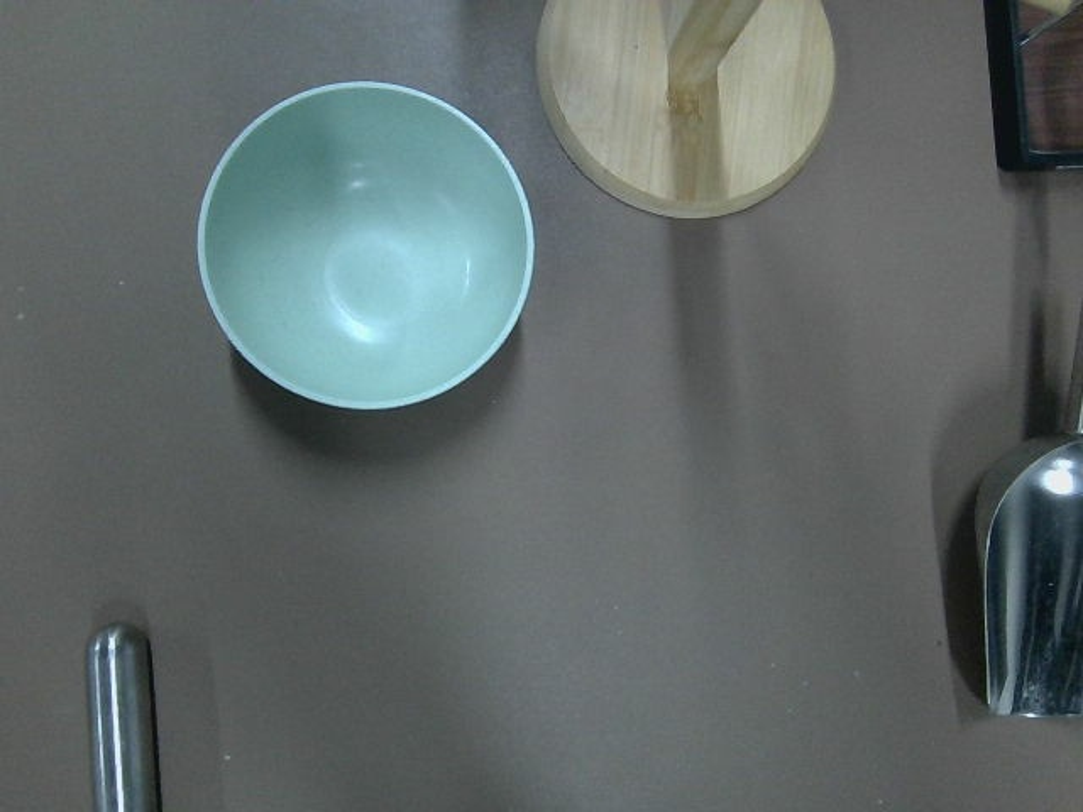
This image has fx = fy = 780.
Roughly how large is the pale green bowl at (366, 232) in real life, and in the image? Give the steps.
Real span ~ 13.3 cm
Opposite edges: (198, 245), (532, 245)
Span in the image = 532 - 198 = 334 px
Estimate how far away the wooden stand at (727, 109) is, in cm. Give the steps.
Real span ~ 13.9 cm
Opposite edges: (545, 109), (828, 109)
Span in the image = 828 - 545 = 283 px
Depth = focal length * real span / span in the image = 780 * 13.9 / 283 = 38.3 cm
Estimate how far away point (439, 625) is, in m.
0.368
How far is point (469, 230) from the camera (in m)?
0.352
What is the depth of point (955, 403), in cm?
39.6
